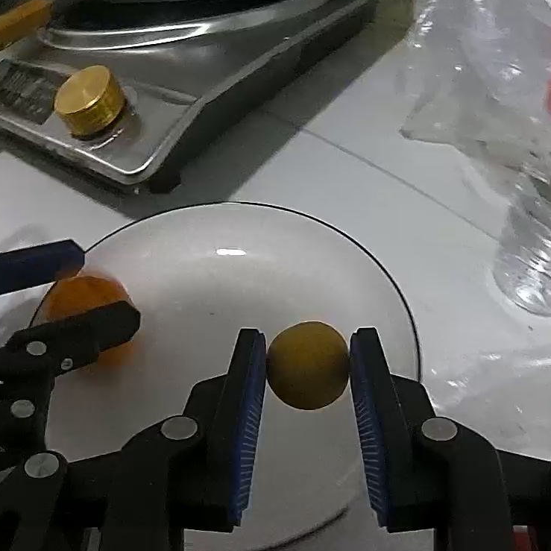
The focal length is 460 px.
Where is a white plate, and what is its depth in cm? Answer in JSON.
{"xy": [373, 285], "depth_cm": 21.0}
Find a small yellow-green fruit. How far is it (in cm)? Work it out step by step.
Location: (308, 366)
Edge pixels: (308, 321), (308, 410)
Span in the image = 410 − 321 = 89 px
True span ≈ 2.4 cm
Distance from the camera = focal length × true span ÷ span in the image = 460 × 2.4 ÷ 89 = 12.4 cm
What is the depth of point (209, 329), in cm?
21.5
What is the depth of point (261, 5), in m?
0.32
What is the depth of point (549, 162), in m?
0.18
